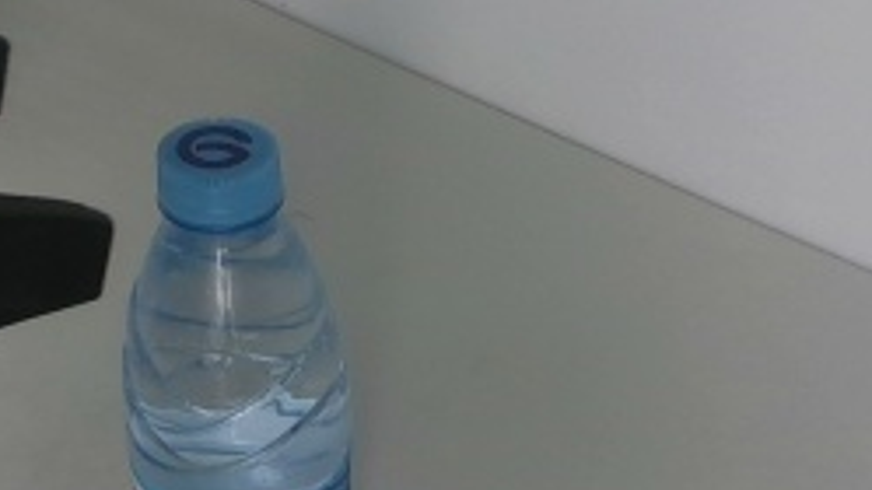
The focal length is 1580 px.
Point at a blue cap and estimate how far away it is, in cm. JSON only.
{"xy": [218, 152], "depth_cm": 40.7}
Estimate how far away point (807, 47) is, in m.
0.60
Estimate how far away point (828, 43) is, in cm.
59.3
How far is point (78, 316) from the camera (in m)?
0.62
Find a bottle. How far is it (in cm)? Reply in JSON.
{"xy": [232, 362], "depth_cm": 42.2}
